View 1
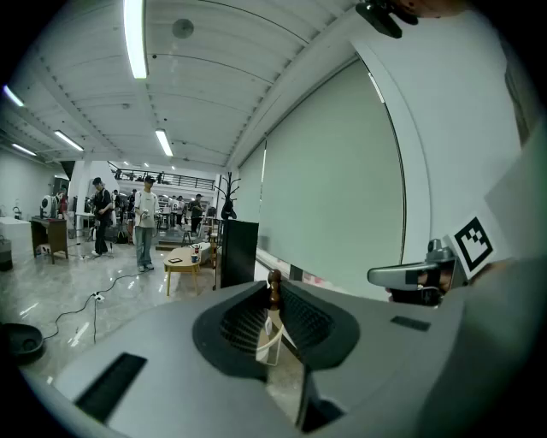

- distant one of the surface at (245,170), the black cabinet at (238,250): the surface at (245,170)
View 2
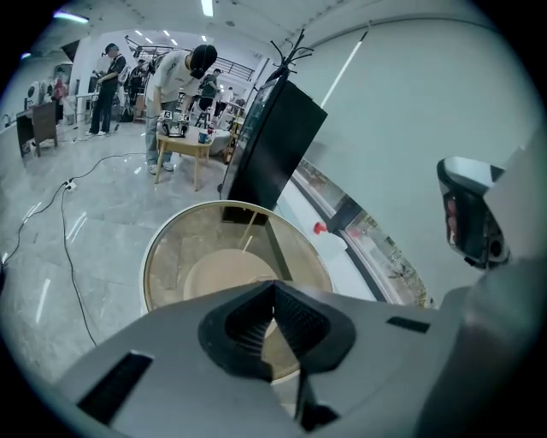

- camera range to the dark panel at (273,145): 74 cm
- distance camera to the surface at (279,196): 105 cm
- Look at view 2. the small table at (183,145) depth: 85 cm
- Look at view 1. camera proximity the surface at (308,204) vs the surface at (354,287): the surface at (354,287)
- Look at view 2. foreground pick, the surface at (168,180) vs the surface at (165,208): the surface at (165,208)
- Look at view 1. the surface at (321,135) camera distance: 102 cm
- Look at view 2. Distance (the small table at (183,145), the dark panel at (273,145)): 76 cm
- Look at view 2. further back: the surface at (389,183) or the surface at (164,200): the surface at (164,200)
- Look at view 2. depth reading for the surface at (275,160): 81 cm
